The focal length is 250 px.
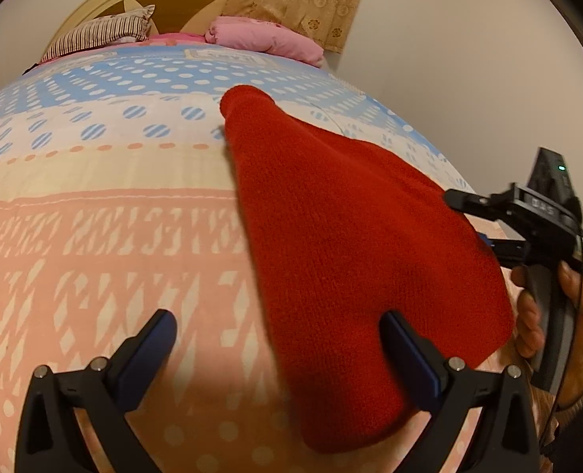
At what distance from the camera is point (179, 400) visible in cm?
7.8

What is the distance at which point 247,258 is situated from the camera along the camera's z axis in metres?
0.141

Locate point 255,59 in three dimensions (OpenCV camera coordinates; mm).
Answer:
(-111, -617, 672)

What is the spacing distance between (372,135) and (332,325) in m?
0.378

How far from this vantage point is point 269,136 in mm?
156

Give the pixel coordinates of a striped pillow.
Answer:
[99, 37]

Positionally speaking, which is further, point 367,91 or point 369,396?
point 367,91

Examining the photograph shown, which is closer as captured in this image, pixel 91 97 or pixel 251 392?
pixel 251 392

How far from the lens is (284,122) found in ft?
0.547

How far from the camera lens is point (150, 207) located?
0.143 m

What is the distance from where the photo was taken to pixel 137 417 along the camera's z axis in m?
0.065

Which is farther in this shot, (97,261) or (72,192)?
(72,192)

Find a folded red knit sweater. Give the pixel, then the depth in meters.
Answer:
(342, 249), 0.115 meters

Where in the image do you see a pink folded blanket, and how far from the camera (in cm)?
(266,40), 81.7 cm

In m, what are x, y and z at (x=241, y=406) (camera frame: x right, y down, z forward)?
(-0.021, 0.075, 0.086)

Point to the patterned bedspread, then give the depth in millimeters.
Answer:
(83,230), 112 millimeters

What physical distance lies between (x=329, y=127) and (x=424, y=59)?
1.654 m

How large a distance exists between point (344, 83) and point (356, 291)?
96.0 centimetres

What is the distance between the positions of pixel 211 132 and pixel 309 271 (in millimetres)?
197

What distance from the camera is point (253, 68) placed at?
1.717 feet

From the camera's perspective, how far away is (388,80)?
1565mm
